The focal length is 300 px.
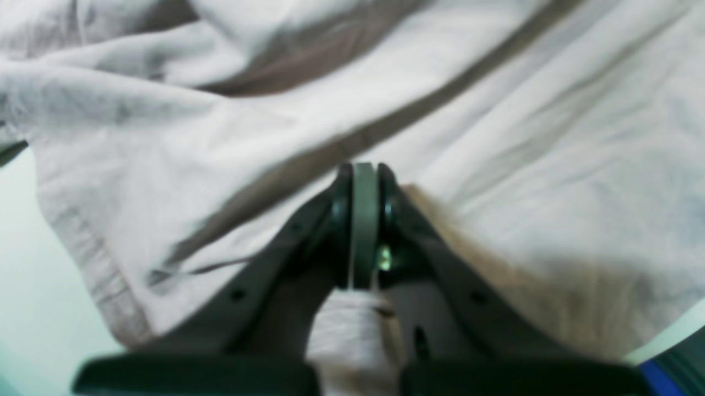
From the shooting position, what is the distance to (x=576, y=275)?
13.5 cm

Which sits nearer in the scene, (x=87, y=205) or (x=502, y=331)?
(x=502, y=331)

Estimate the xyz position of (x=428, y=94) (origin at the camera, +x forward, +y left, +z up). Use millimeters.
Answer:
(125, -29, 45)

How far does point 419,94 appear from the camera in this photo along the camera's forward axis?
4.91 inches

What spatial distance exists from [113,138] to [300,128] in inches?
4.07

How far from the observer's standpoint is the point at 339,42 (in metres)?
0.13

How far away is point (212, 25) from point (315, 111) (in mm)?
62

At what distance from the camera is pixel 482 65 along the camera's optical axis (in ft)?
0.40

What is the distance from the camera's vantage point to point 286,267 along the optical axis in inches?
2.86

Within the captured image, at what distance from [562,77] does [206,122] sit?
0.16 m

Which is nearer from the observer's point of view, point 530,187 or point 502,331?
point 502,331

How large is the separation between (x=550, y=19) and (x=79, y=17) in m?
0.21

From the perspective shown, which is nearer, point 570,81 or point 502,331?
point 502,331

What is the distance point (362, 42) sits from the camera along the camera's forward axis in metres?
0.13

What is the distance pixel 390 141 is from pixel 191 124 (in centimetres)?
9.6

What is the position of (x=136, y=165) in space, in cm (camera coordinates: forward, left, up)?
(15.4, 11.5, 1.8)

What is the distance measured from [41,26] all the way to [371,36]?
0.533ft

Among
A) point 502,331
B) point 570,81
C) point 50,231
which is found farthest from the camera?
point 50,231

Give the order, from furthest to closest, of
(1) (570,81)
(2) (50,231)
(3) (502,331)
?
(2) (50,231) → (1) (570,81) → (3) (502,331)

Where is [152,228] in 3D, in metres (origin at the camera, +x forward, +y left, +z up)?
(0.153, 0.106, -0.014)

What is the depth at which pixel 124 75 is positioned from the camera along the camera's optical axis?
14.4cm

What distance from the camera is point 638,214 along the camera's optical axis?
0.412 ft

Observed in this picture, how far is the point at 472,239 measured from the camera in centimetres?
14.3
